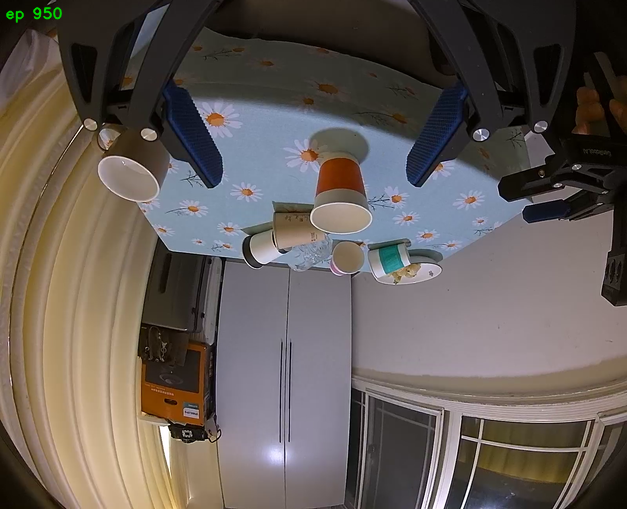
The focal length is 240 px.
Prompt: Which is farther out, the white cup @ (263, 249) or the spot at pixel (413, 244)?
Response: spot at pixel (413, 244)

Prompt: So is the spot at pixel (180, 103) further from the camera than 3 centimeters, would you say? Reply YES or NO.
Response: YES.

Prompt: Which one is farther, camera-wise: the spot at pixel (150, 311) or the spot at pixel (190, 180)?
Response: spot at pixel (150, 311)

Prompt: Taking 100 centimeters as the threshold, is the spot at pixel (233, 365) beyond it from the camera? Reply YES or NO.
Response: YES.

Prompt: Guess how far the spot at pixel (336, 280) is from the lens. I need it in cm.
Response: 193.7

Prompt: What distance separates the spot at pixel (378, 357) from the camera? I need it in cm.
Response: 141.3

